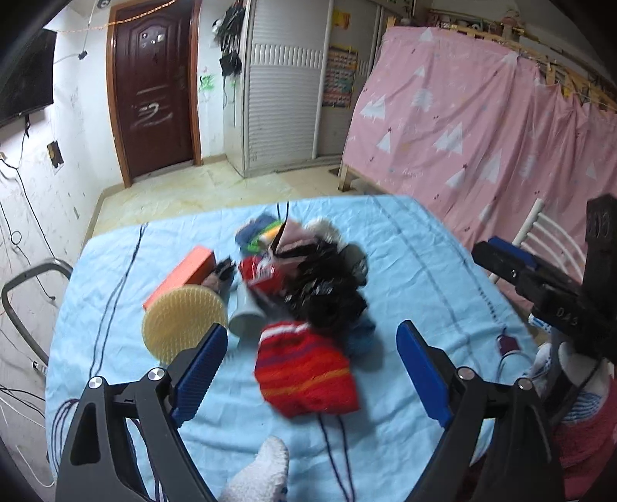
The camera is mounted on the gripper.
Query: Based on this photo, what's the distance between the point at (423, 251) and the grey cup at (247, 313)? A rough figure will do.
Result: ~25 centimetres
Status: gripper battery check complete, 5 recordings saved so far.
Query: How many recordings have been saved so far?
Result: 5 recordings
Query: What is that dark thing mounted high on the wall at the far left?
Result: A flat screen, likely a TV.
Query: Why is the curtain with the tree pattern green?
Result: The curtain with the tree pattern is actually pink, not green.
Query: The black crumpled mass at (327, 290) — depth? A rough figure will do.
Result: ~17 centimetres
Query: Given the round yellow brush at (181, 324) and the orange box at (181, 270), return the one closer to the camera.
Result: the round yellow brush
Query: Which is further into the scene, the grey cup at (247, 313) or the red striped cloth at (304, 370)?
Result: the grey cup
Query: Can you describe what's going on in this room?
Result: A pile of mixed items, including striped red knitwear and a crumpled black bundle, sits on a surface covered in light blue cloth. Black gripper jaws with blue pads reach in from the bottom, and another similar gripper is at the right. Behind them are a dark brown door, a pale shuttered cabinet and a patterned curtain.
